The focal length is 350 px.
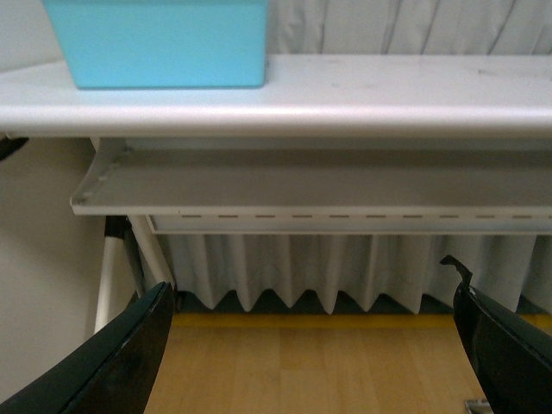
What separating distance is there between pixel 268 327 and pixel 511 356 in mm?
869

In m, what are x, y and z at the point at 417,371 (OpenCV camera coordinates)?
(0.337, 0.377, 0.809)

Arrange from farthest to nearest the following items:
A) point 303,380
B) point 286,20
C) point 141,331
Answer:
point 303,380 → point 286,20 → point 141,331

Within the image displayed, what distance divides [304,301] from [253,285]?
15.3 cm

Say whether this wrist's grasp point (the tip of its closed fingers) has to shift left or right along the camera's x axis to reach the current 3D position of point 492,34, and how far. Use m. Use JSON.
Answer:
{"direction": "right", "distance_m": 0.401}

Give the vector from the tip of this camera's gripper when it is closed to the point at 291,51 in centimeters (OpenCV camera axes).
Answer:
(2.3, -33.1, 55.9)

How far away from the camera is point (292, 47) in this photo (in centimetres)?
65.6

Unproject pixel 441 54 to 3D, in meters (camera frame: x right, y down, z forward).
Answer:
(0.324, -0.308, 0.668)

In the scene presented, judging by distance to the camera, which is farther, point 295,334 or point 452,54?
point 295,334

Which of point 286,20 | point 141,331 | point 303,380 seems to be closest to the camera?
point 141,331

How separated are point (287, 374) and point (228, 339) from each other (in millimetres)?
171

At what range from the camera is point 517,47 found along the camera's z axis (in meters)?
0.651

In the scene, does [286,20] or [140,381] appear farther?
[286,20]

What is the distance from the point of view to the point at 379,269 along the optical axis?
93.5 cm

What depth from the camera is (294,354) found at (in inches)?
33.20

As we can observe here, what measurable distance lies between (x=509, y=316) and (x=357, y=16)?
2.182 feet

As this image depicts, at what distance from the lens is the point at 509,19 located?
623 mm

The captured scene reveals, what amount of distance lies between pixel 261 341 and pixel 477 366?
0.838m

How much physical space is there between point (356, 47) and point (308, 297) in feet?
2.107

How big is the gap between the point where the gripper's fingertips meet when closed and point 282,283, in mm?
837

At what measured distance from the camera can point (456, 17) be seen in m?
0.630

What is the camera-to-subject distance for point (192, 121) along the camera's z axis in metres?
0.313

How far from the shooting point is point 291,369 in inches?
32.29

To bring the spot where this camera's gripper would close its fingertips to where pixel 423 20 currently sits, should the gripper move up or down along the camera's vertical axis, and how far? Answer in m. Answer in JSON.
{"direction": "up", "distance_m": 0.380}

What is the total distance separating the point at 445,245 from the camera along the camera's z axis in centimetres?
87.2

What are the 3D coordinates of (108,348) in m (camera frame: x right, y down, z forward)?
(-0.034, 0.028, 0.070)

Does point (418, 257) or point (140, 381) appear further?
point (418, 257)
